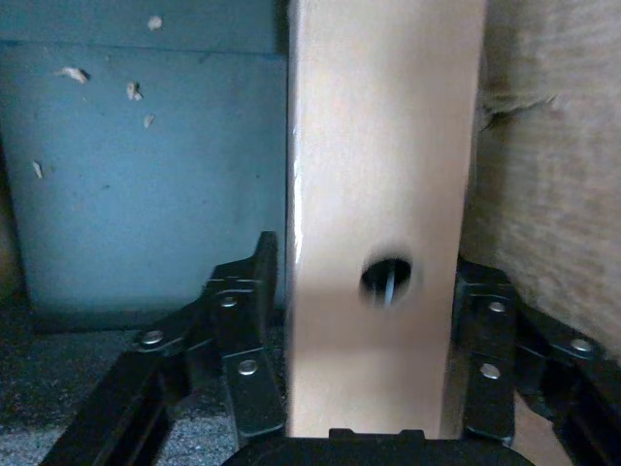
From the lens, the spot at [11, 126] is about 24.7 cm away.
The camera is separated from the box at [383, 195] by 11.8 cm.
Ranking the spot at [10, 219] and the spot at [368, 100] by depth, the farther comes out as the spot at [10, 219].
